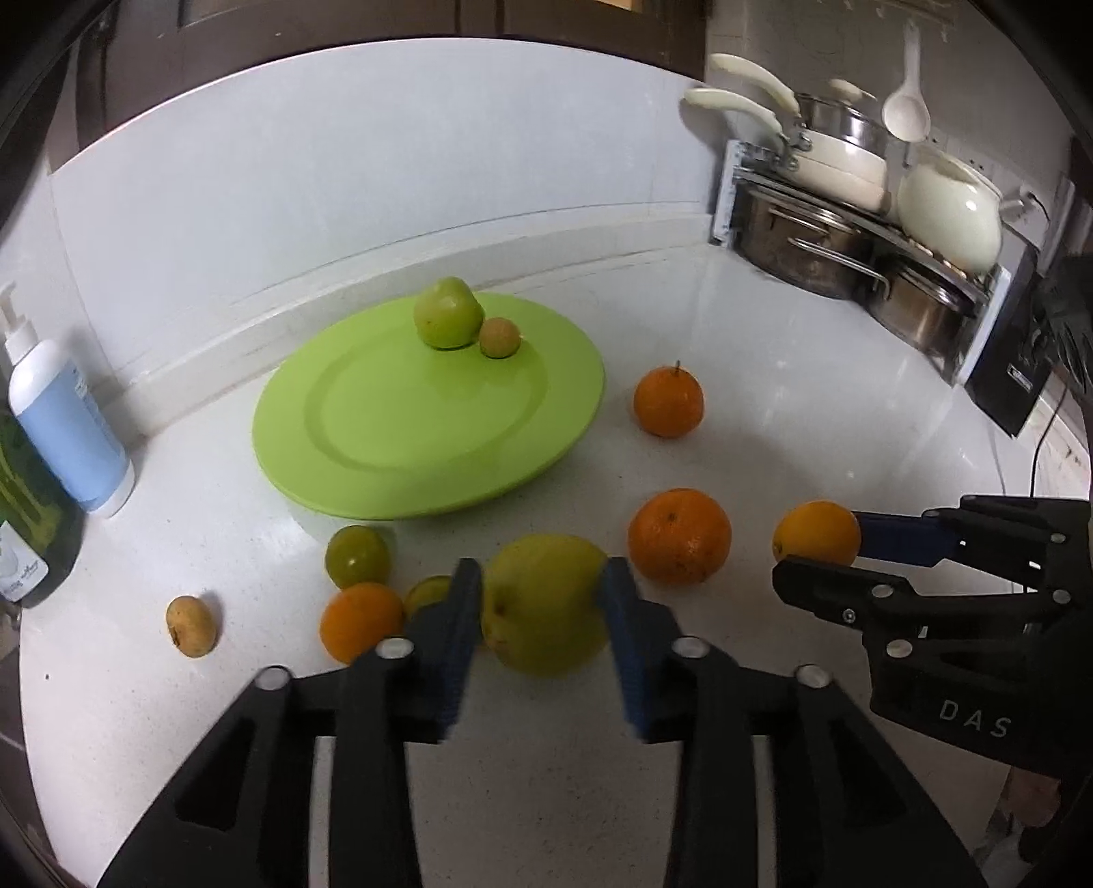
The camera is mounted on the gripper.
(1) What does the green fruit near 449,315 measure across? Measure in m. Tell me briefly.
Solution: I'd estimate 0.045 metres.
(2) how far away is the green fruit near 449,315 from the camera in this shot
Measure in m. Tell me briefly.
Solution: I'd say 0.261 metres.
